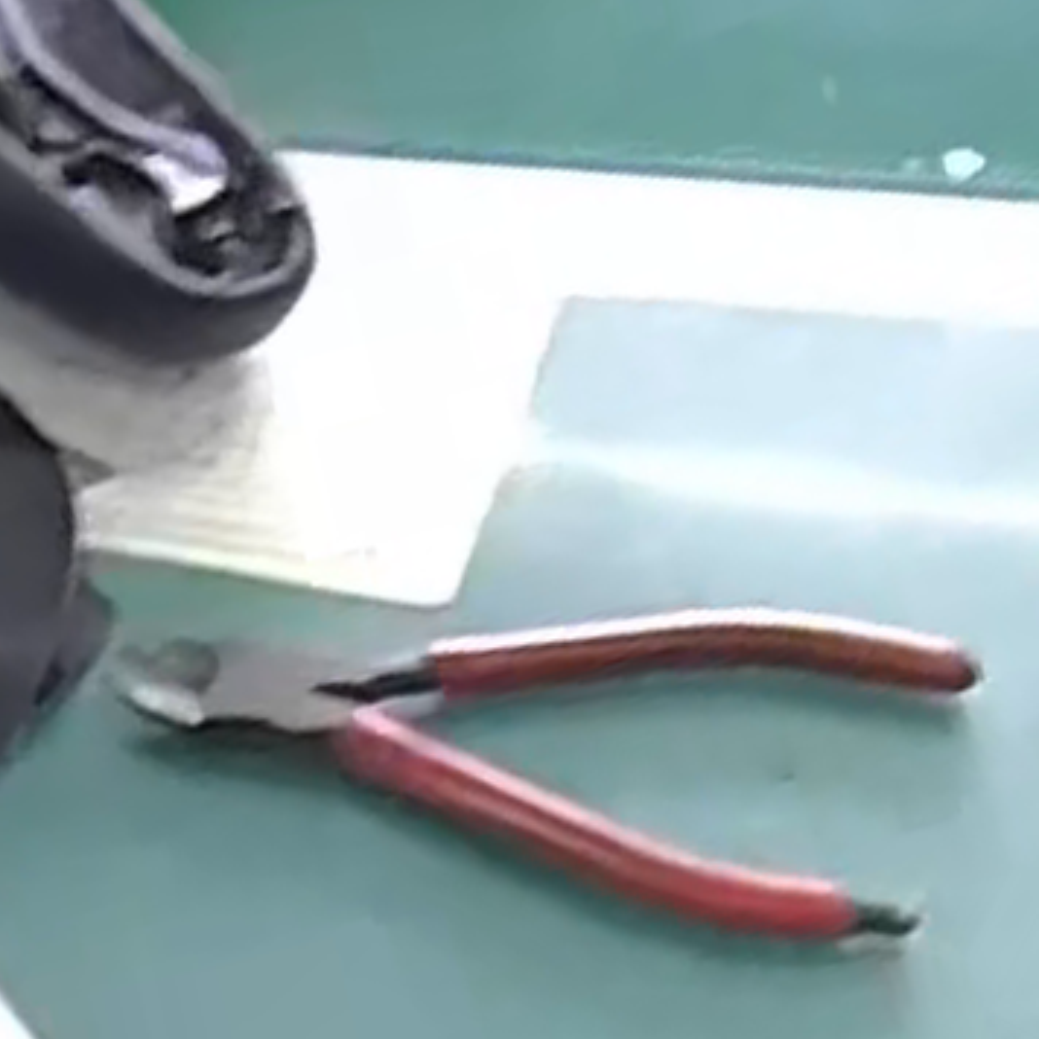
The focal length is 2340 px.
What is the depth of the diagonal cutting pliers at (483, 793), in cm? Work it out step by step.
Opposite edges: (116, 663), (975, 684)
Actual span across the line of sight ≈ 16.1 cm
Span in pixels = √((975 - 116)² + (684 - 663)²) = 859 px
Distance from the camera = focal length · actual span / span in pixels = 2340 · 16.1 / 859 = 43.9 cm
